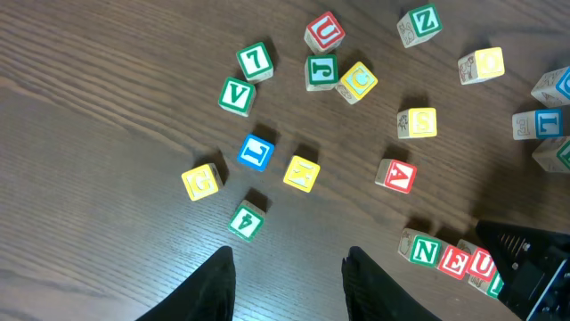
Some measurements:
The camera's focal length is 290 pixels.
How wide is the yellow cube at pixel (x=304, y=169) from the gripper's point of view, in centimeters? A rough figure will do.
I'd put it at 3 centimeters.
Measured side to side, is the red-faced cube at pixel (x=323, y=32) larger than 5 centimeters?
nope
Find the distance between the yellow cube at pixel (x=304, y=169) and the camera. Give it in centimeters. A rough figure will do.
That's 30 centimeters.
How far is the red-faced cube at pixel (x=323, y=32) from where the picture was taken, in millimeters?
Looks like 297 millimeters.
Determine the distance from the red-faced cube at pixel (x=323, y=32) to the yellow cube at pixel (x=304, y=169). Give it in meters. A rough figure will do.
The distance is about 0.14 meters.
